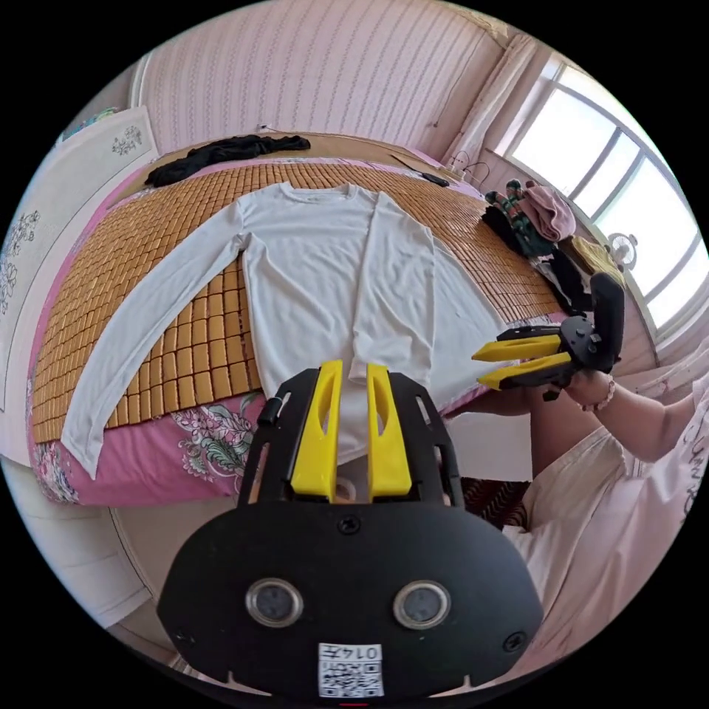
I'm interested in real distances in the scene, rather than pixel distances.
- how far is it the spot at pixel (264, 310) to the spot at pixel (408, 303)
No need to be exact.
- Looks like 273 mm.
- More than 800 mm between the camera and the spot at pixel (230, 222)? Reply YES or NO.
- NO
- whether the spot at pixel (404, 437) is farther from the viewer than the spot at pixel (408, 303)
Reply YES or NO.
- NO
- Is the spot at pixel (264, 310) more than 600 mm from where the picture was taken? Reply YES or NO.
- NO
